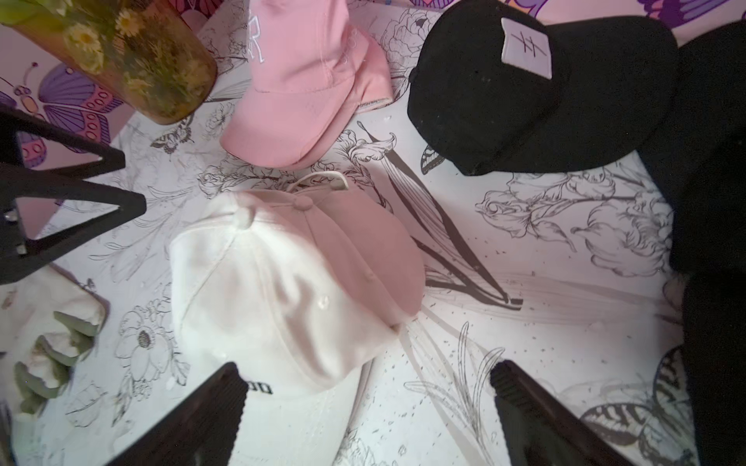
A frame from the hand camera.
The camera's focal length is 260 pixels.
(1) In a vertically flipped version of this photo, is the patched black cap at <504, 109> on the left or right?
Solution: right
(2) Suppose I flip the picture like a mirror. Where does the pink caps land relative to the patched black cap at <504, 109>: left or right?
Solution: right
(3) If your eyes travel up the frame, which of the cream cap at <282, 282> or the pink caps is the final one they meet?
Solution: the pink caps
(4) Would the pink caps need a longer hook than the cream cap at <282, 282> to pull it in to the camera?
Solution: yes
